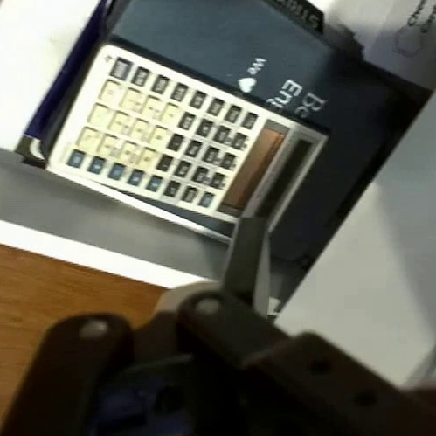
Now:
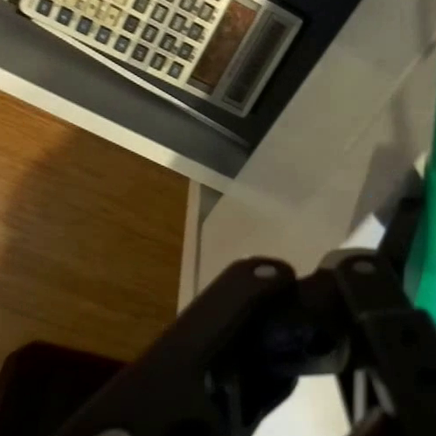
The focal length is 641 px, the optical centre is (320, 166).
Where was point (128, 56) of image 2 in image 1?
[159, 194]
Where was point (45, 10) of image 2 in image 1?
[77, 162]
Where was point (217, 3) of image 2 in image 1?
[249, 132]
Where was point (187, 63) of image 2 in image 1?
[218, 191]
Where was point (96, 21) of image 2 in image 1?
[130, 165]
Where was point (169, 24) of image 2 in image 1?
[203, 158]
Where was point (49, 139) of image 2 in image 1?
out of view
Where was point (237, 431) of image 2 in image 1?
on the gripper
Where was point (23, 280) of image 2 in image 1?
out of view
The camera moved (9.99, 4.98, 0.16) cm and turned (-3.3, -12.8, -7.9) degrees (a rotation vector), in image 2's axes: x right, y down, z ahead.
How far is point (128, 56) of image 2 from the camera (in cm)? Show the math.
In image 1: (159, 194)
Lens distortion: small
Corrected for the turn = (159, 194) rotated by (3.3, 12.8, 7.9) degrees = (305, 145)
Parallax in x = 305 - 128 = 177 px
Pixels from centre = 305 - 320 = -15 px
Depth = (focal length * move right - pixels from centre * move ahead) / parallax = (641 * 9.99 - (-15) * 0.16) / 177 = (6403.59 - (-2.4)) / 177 = 6405.99 / 177 = 36.2 cm
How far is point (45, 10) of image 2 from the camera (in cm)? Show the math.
In image 1: (77, 162)
Lens distortion: small
Corrected for the turn = (77, 162) rotated by (3.3, 12.8, 7.9) degrees = (235, 104)
Parallax in x = 235 - 45 = 190 px
Pixels from centre = 235 - 320 = -85 px
Depth = (focal length * move right - pixels from centre * move ahead) / parallax = (641 * 9.99 - (-85) * 0.16) / 190 = (6403.59 - (-13.6)) / 190 = 6417.19 / 190 = 33.8 cm
